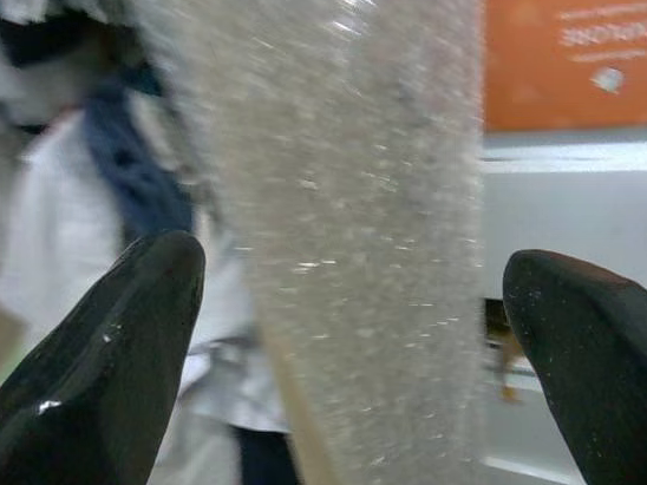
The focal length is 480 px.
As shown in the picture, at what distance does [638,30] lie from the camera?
0.342 m

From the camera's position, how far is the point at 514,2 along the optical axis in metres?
0.362

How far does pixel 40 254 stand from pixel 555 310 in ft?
1.587

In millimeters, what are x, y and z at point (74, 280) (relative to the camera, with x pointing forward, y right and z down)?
(454, -234, 35)

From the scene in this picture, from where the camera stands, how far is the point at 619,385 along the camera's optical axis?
0.065 metres

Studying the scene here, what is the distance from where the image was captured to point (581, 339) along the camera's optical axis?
74 mm

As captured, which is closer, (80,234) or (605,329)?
(605,329)

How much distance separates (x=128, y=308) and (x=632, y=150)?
43.2cm

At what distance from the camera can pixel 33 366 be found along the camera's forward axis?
0.061 metres

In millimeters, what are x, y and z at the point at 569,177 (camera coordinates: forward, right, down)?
(397, 205, -54)

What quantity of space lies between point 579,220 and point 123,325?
0.427 metres

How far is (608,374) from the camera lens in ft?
0.221

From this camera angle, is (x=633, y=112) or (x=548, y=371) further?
(x=633, y=112)

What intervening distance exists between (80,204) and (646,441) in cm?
46.3

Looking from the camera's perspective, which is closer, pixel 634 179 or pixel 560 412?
pixel 560 412

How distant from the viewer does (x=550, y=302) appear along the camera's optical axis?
85mm

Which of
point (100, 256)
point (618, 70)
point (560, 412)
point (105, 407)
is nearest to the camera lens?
point (105, 407)

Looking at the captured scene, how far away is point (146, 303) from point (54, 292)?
1.486 ft

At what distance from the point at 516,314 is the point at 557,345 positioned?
1.8 cm

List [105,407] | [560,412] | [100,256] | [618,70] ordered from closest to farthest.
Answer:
[105,407] < [560,412] < [618,70] < [100,256]

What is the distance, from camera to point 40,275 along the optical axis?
1.507 ft

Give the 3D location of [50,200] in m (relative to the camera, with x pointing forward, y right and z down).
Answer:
(0.447, -0.254, -0.040)

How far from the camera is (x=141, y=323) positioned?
6.9 centimetres
